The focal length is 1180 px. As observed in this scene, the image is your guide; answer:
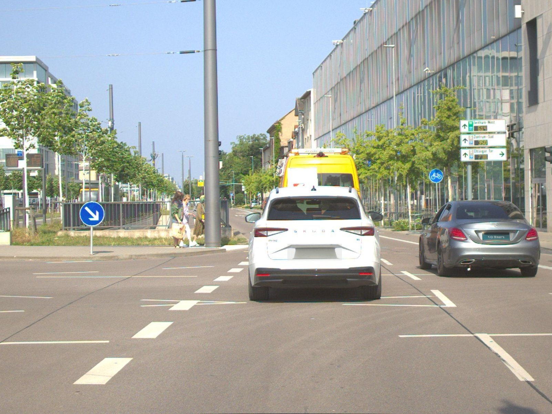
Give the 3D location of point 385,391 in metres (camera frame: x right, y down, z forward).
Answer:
(0.83, 1.39, 8.99)

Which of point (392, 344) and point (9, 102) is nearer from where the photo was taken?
point (392, 344)

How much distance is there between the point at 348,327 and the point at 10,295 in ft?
22.0

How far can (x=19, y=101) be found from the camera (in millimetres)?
40358

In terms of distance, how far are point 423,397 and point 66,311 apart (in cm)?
742

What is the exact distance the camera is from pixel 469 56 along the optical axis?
66.2 meters

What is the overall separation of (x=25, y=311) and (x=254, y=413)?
7.70 metres

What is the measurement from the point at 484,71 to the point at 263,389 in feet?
181

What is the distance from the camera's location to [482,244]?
20435mm

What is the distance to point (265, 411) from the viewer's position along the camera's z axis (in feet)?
27.0

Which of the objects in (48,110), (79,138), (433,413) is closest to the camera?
(433,413)

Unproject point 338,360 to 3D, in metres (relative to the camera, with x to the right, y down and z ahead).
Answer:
(0.56, 1.36, 10.56)

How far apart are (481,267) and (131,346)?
1095 centimetres

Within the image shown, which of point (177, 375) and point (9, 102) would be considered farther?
point (9, 102)

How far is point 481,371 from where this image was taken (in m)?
9.96

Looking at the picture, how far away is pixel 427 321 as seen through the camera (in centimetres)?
1369

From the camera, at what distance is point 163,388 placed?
30.3ft

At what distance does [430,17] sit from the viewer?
77.5m

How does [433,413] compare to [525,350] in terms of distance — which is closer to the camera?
[433,413]

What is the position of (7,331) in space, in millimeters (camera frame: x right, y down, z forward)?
(-2926, 1342, 12900)

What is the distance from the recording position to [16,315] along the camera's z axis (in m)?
14.7

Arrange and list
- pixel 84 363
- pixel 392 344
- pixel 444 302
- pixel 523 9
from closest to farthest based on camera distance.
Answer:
pixel 84 363 → pixel 392 344 → pixel 444 302 → pixel 523 9

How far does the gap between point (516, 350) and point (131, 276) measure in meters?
12.1
